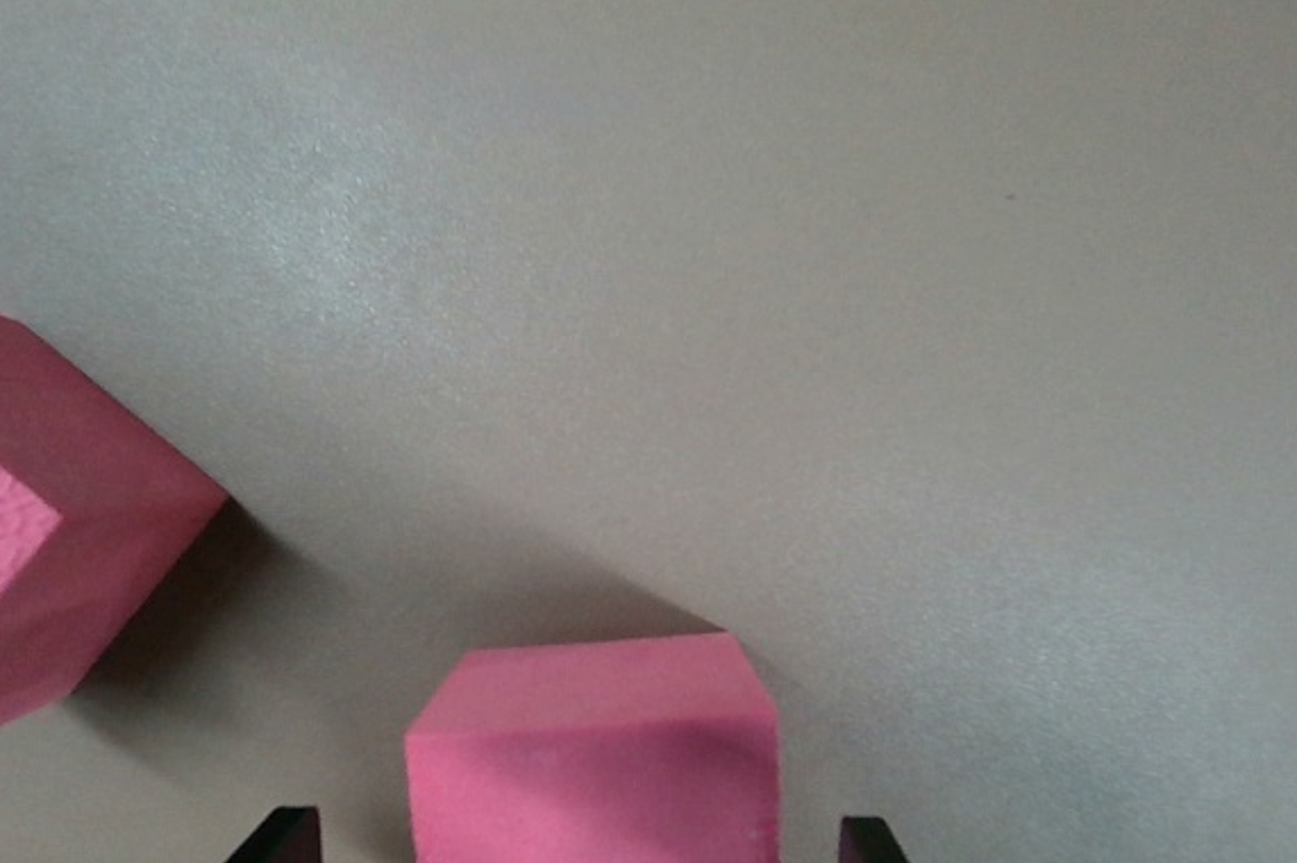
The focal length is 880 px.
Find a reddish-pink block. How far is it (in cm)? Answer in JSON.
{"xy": [596, 784], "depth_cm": 13.9}
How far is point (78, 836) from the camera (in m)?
0.197
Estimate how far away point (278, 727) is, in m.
0.196
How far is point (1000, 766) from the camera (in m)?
0.203
